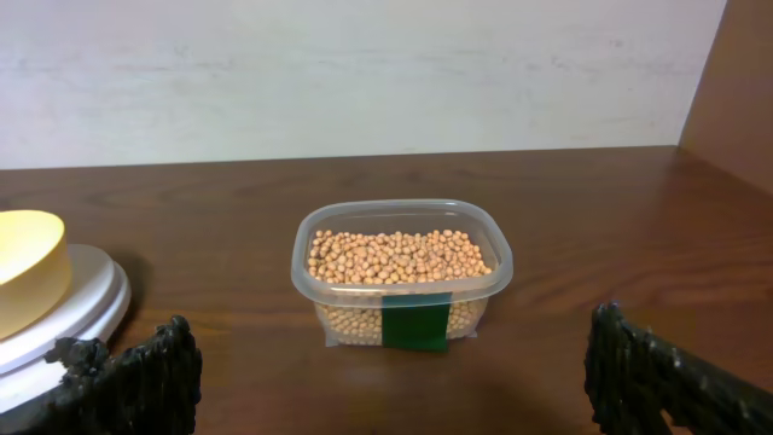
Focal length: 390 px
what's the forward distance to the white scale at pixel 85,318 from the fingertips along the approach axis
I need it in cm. 15.2 cm
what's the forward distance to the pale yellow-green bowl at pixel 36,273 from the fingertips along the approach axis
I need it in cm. 14.5 cm
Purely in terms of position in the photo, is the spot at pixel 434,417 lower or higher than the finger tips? Lower
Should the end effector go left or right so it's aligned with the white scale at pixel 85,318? Left
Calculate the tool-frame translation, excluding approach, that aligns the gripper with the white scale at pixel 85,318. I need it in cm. Left by 21.7 cm / down by 11.4 cm
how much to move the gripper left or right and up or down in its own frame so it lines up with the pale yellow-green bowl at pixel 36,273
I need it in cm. Left by 23.1 cm / down by 7.1 cm
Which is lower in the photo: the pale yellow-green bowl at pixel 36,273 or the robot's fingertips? The robot's fingertips
